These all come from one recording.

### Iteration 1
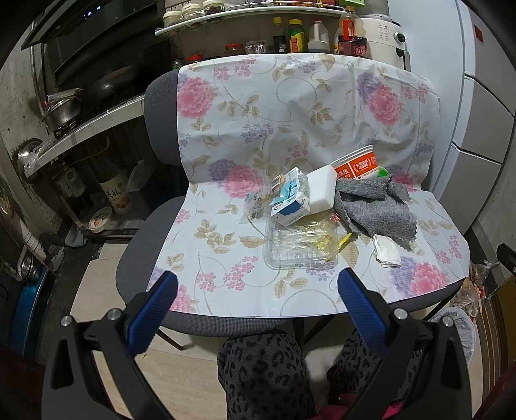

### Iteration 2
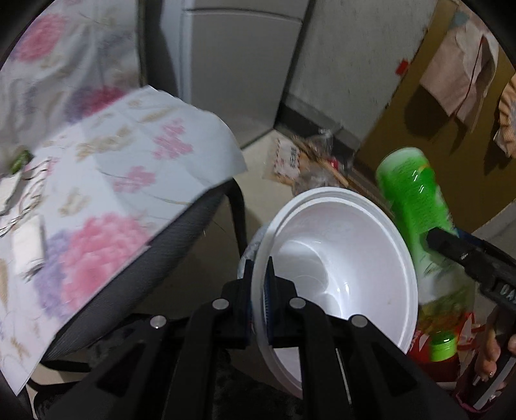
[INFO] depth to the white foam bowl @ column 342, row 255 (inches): 6.8
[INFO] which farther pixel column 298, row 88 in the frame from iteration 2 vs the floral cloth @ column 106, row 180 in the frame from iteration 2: pixel column 298, row 88 in the frame from iteration 2
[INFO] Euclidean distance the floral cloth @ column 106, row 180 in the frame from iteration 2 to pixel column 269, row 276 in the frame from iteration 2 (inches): 7.5
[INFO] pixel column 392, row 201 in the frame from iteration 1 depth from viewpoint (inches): 13.7
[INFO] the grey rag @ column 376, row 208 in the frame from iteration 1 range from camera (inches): 13.7
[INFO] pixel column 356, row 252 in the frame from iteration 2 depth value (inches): 6.5
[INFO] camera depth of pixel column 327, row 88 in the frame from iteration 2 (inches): 27.9
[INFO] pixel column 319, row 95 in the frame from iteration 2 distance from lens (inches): 30.0
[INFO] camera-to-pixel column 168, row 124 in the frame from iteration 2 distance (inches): 8.3
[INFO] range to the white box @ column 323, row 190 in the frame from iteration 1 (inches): 14.2
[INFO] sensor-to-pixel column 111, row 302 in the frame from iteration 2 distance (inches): 4.8
